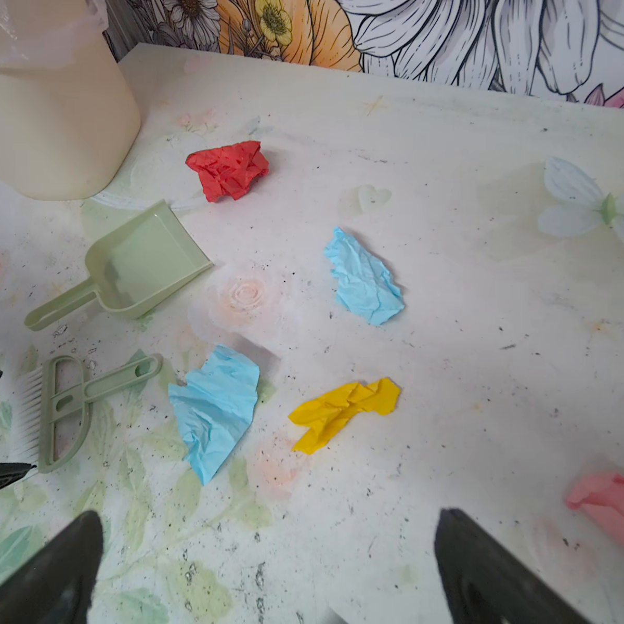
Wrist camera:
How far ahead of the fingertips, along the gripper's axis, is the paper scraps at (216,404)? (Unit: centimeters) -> 17.2
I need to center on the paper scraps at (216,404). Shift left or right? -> left
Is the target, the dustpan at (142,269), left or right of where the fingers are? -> left
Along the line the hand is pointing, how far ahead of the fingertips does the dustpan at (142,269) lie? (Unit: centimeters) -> 31.9
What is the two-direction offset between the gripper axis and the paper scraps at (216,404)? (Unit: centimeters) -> 4.2 to the left, 9.5 down
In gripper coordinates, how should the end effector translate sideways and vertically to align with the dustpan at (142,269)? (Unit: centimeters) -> 13.9 to the left, 3.3 down
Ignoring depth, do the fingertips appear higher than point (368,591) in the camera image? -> yes
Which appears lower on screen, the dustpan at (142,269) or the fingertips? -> the fingertips
